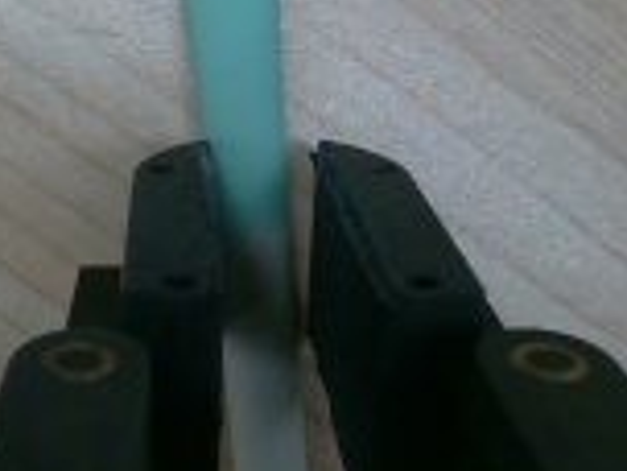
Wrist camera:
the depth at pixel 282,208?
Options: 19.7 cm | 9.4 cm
9.4 cm
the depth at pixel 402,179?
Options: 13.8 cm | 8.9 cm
8.9 cm
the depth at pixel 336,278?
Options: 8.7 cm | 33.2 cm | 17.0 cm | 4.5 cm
8.7 cm
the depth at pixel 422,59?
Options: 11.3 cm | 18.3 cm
11.3 cm
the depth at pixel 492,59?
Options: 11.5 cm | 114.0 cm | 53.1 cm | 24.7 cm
11.5 cm
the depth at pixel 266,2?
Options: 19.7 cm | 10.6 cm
10.6 cm
